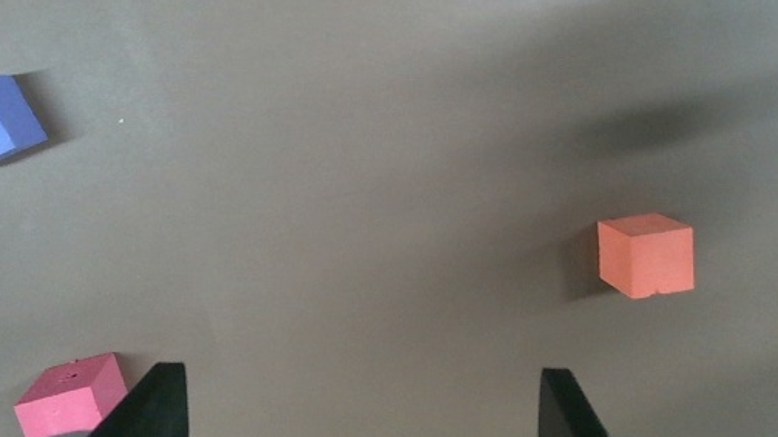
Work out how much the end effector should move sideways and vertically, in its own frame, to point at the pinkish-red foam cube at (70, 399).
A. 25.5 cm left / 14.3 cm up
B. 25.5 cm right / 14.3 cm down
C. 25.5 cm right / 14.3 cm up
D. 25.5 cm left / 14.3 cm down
D
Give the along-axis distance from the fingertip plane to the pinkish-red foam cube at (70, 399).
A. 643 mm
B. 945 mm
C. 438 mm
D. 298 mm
D
